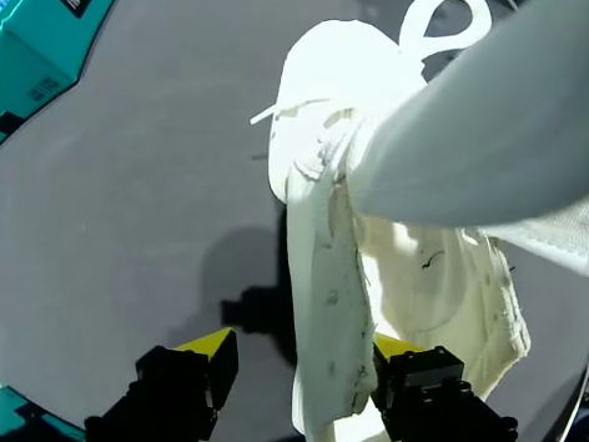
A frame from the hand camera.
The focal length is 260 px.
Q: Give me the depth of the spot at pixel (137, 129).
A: ~18.4 cm
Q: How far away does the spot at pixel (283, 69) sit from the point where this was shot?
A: ~18.5 cm
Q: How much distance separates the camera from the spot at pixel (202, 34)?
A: ~19.3 cm
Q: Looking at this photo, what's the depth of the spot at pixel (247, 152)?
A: ~17.8 cm
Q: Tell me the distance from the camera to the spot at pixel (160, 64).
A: ~19.1 cm
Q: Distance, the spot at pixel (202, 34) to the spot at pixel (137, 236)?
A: ~19.1 cm
